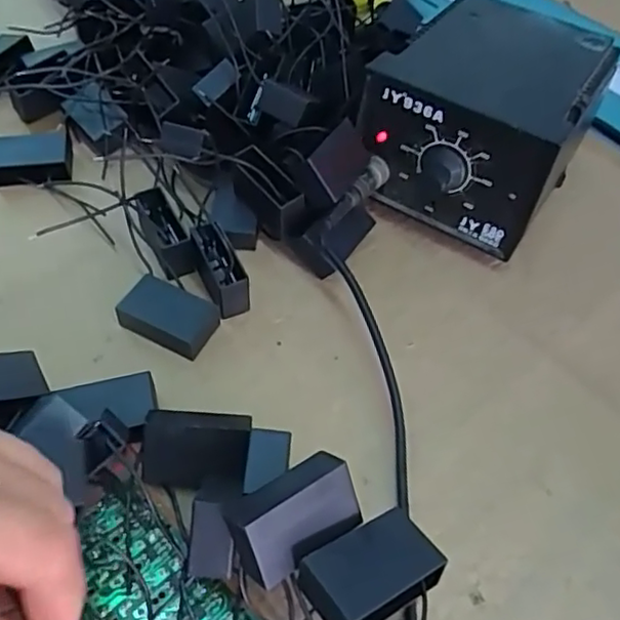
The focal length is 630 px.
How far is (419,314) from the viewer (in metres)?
0.366

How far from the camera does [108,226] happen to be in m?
0.376

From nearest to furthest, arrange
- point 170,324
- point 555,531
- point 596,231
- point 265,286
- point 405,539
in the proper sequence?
point 405,539 < point 555,531 < point 170,324 < point 265,286 < point 596,231

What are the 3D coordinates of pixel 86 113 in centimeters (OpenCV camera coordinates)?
(-15.1, -13.2, 42.3)

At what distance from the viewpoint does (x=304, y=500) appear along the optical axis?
0.757ft

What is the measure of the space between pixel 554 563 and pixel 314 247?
20.1cm

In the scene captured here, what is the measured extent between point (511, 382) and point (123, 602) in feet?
0.725

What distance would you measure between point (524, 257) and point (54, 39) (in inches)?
14.35

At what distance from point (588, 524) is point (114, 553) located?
21.7cm

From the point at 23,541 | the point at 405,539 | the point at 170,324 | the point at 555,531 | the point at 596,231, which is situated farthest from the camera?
the point at 596,231

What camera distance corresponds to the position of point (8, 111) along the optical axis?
1.452 feet

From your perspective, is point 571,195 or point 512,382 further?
point 571,195

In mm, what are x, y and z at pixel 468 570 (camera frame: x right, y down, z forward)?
(71, 116, 279)

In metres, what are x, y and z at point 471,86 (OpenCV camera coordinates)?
(0.087, -0.120, 0.344)

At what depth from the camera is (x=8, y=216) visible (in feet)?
1.265

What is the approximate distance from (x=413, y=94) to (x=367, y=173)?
1.97 inches

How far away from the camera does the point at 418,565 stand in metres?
0.230

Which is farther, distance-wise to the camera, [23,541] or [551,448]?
[551,448]

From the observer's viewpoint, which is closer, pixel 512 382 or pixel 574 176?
pixel 512 382

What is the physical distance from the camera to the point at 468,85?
0.344m

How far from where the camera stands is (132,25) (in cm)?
44.0

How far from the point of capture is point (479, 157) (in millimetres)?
347

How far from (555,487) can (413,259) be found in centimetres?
15.6
